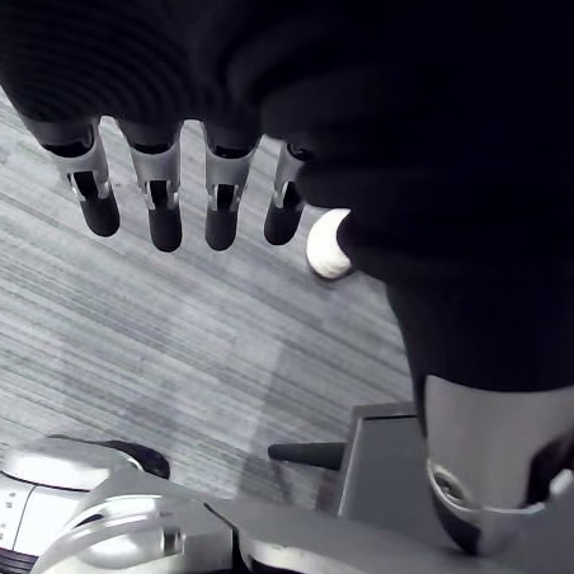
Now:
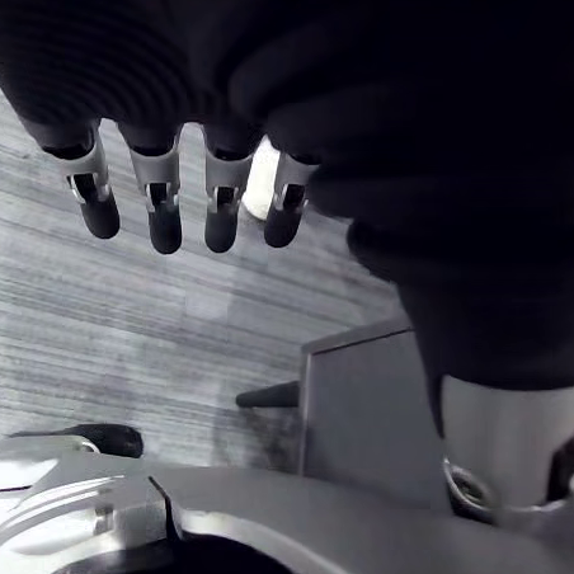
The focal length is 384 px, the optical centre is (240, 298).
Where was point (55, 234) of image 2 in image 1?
[128, 256]
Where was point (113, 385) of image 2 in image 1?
[153, 408]
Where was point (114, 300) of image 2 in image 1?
[169, 327]
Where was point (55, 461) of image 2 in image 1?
[107, 471]
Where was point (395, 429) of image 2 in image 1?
hidden
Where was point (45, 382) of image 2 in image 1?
[90, 393]
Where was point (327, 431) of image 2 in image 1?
[369, 502]
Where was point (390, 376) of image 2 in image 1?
hidden
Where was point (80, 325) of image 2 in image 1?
[133, 344]
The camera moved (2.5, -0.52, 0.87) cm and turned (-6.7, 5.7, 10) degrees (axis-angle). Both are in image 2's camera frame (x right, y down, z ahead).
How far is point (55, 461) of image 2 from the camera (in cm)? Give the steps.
In image 1: (107, 471)
Lens distortion: small
Without the rotation = (107, 471) rotated by (6.7, -5.7, -10) degrees = (99, 448)
Parallax in x = 99 − 55 = 44 px
Pixels from centre = 99 − 240 = -141 px
Depth = (focal length × move right − pixels from centre × move ahead) / parallax = (384 × 2.5 − (-141) × 0.87) / 44 = (960 − (-122.67)) / 44 = 1082.67 / 44 = 24.6 cm
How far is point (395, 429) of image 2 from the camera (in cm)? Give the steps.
In image 1: hidden, so can't triangulate
Depth by eye ≈ 30.7 cm
